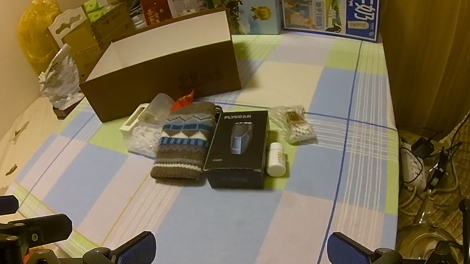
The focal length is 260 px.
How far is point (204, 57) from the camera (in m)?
0.463
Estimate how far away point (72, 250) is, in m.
0.343
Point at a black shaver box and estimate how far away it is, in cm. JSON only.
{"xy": [235, 163], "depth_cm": 34.7}
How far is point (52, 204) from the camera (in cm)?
41.0
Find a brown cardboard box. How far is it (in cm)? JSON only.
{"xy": [177, 56], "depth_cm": 45.2}
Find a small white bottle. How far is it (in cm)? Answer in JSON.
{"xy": [276, 157], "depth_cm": 36.6}
